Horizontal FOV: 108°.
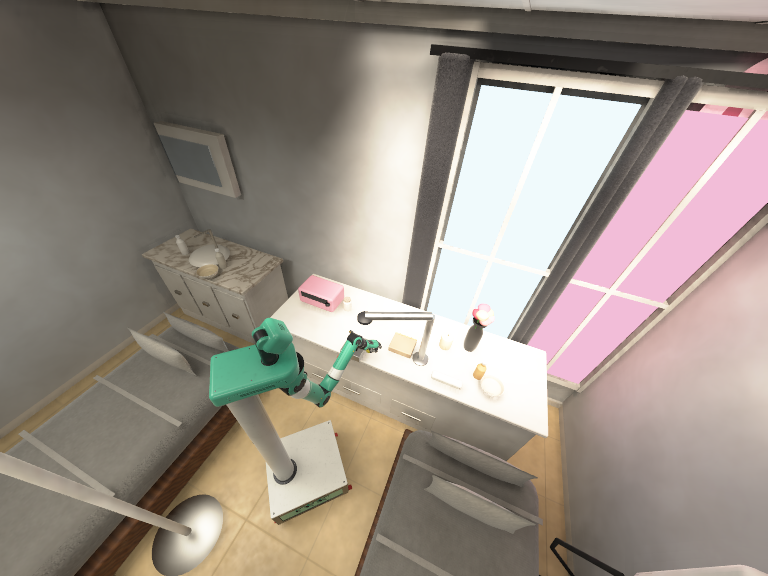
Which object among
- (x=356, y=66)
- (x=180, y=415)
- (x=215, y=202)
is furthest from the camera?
(x=215, y=202)

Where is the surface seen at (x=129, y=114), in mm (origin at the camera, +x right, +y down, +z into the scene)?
(-2157, -1471, 2373)

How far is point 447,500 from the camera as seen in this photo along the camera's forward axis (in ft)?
4.814

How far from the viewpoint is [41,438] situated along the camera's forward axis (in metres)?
1.737

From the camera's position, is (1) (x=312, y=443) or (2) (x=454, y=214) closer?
(2) (x=454, y=214)

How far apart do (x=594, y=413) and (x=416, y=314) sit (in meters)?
1.664

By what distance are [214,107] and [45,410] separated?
116.15 inches

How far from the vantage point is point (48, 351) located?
7.716 feet

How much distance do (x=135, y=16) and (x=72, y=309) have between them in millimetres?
2342

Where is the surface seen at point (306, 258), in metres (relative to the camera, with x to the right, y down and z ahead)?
(-0.788, -0.300, 2.848)

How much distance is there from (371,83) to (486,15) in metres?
0.667

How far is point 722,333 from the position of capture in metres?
1.359

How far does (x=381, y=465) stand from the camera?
2269mm

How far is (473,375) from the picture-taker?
2.009 meters

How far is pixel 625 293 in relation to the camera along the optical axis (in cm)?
177.1

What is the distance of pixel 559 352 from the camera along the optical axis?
2.248 meters

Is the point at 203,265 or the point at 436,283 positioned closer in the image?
the point at 436,283

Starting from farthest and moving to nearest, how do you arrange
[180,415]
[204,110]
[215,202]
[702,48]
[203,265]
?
1. [215,202]
2. [203,265]
3. [204,110]
4. [180,415]
5. [702,48]

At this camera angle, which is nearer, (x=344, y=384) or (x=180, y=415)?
(x=180, y=415)

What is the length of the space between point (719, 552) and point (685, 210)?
1.473 meters

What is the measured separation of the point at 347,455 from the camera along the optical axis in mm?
2307

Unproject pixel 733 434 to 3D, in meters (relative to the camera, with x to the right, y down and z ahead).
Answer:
(1.465, 0.614, 1.173)

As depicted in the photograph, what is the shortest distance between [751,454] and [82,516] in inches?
122.59
